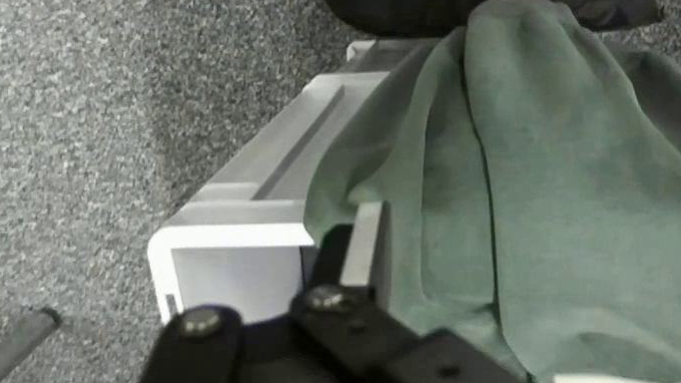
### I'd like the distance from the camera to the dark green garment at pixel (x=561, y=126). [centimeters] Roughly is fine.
43 centimeters

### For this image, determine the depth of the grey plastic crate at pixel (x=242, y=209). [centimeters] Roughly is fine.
48 centimeters

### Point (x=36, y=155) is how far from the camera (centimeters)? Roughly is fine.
132 centimeters

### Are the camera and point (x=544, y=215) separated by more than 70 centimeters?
no

